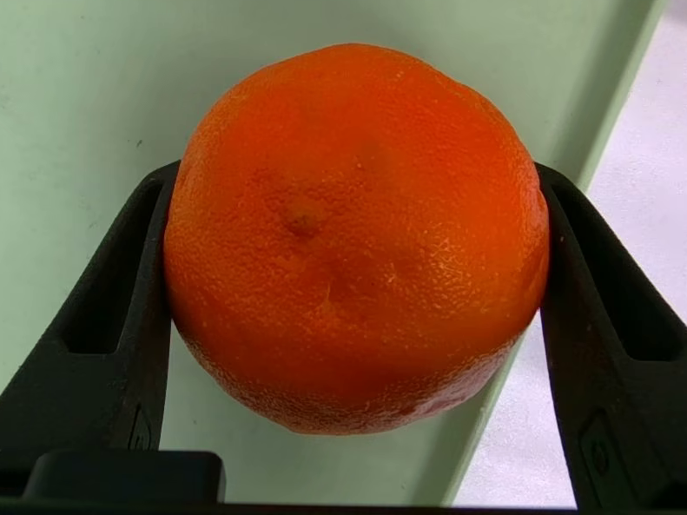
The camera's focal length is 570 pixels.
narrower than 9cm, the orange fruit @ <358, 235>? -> yep
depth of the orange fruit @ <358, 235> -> The camera is 8.2cm from the orange fruit @ <358, 235>.
